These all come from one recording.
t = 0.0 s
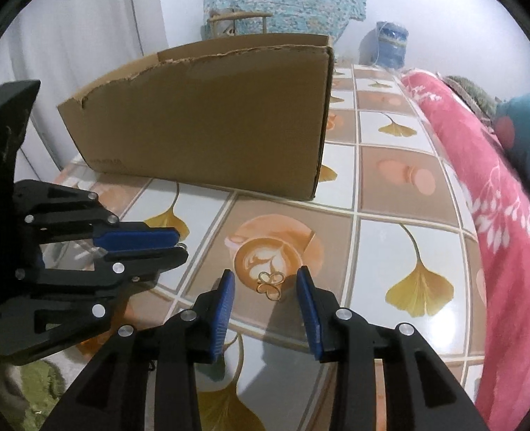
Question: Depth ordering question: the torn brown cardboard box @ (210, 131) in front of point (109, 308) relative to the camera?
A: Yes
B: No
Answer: B

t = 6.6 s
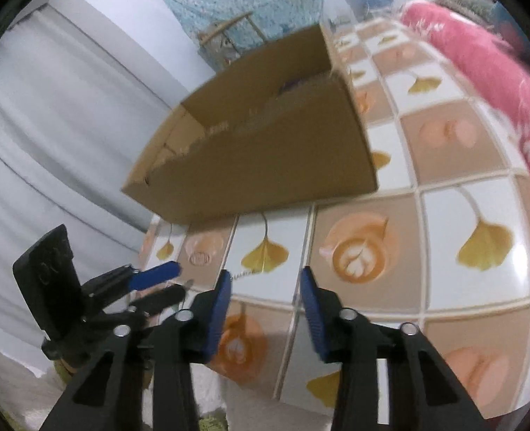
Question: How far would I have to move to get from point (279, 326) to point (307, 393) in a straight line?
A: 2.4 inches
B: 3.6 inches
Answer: A

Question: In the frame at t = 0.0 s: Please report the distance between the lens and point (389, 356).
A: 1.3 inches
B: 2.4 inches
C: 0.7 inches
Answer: B

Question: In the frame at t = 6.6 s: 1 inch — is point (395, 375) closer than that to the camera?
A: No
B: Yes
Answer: A

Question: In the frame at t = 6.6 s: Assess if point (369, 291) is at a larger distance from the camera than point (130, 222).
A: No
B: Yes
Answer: A

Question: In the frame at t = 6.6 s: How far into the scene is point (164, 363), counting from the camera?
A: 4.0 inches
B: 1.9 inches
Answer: B

